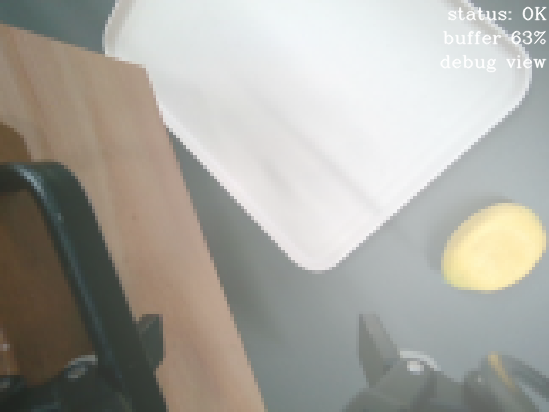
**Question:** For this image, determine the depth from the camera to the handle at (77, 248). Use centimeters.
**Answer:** I'd estimate 9.7 cm.

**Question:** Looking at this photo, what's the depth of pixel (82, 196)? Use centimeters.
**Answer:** Estimated at 10.4 cm.

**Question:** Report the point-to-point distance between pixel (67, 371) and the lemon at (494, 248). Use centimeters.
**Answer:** Estimated: 27.9 cm.

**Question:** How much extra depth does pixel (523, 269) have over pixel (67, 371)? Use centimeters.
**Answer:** Estimated 15.4 cm.

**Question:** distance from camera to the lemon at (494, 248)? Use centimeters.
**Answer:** The depth is 25.5 cm.

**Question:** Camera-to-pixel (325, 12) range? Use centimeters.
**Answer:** Estimated at 30.1 cm.

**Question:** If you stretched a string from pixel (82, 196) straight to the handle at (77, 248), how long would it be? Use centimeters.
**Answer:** approx 1.8 cm

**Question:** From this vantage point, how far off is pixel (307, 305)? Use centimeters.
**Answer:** Close to 37.1 cm.

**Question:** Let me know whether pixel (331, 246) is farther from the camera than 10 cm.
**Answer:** yep

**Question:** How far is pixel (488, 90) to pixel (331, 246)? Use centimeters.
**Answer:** I'd say 19.5 cm.

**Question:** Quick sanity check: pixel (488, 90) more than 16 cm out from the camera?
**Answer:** yep

